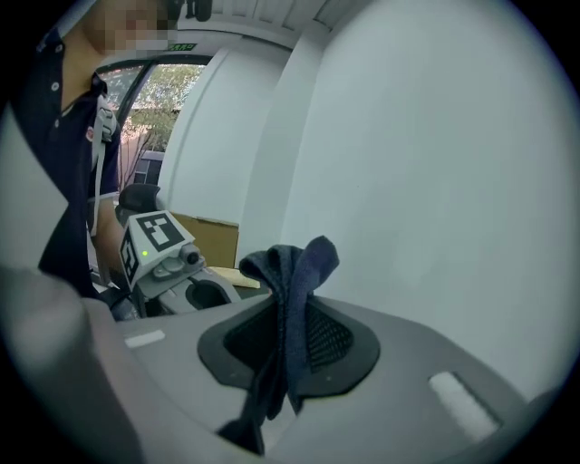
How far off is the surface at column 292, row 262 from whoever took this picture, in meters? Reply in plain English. Roughly 0.10 m from the viewpoint.
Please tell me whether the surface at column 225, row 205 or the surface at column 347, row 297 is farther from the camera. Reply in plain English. The surface at column 225, row 205 sits farther back.
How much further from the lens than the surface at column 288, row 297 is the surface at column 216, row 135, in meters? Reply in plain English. Depth difference is 0.64 m.
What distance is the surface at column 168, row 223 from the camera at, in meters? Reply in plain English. It's about 0.15 m away.
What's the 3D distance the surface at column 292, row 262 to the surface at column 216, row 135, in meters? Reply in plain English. They're about 1.03 m apart.
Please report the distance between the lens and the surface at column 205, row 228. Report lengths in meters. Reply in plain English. Its depth is about 0.76 m.
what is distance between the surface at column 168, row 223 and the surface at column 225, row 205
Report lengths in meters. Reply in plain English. I'd say 0.72 m.
